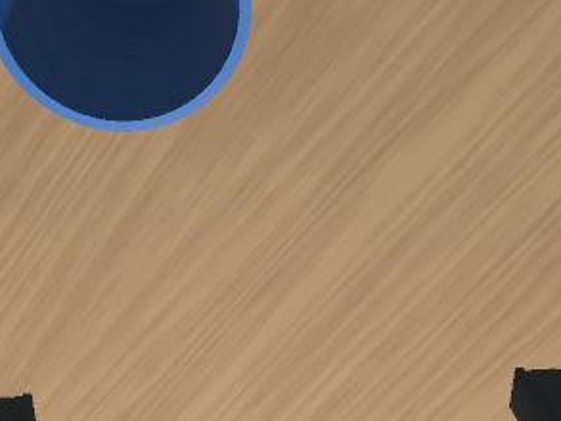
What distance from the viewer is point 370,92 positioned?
0.298m

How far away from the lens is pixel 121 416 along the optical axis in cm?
36.5

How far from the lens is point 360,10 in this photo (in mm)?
282

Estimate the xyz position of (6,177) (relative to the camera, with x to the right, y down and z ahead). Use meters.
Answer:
(-0.104, -0.013, 0.301)

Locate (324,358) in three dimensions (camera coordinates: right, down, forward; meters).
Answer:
(0.019, 0.065, 0.358)

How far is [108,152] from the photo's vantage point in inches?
11.81

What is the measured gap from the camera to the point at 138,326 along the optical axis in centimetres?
34.1

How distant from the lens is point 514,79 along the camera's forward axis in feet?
0.985

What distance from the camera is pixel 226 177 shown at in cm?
31.0

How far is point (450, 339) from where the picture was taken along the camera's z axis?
0.358m

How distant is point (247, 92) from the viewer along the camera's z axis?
0.293 meters
